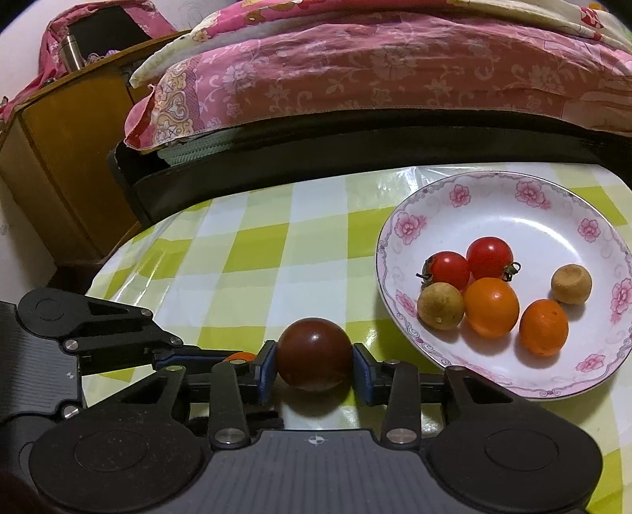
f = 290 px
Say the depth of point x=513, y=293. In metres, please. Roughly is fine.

0.13 m

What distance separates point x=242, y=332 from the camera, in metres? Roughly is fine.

0.20 m

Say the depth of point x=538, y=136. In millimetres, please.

211 mm

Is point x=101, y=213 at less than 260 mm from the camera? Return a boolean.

False

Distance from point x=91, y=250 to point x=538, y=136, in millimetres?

937 mm

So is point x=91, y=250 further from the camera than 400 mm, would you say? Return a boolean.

True

